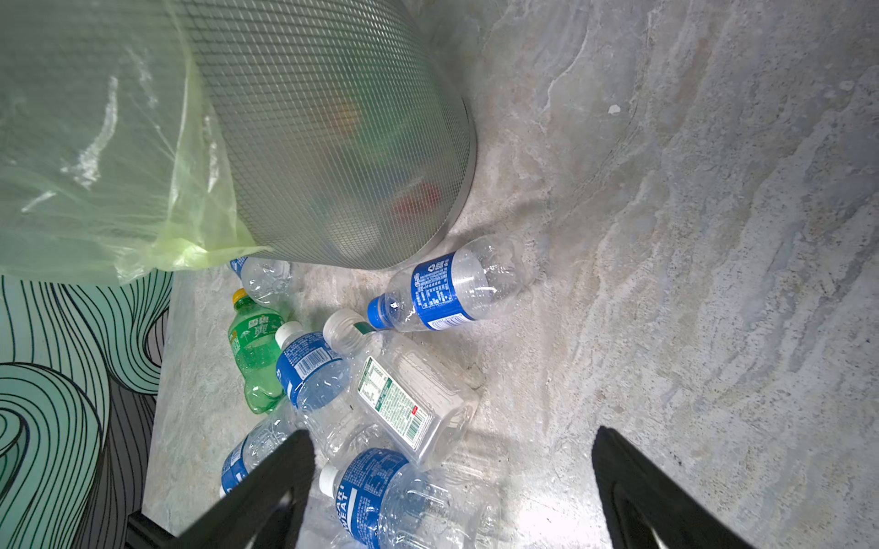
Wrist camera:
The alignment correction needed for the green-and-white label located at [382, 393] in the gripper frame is 5 cm left and 11 cm down.
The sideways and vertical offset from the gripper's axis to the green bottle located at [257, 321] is 23 cm left and 13 cm down.
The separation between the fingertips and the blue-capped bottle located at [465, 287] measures 14 cm.
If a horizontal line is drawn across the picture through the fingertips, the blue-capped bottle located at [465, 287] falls above it.
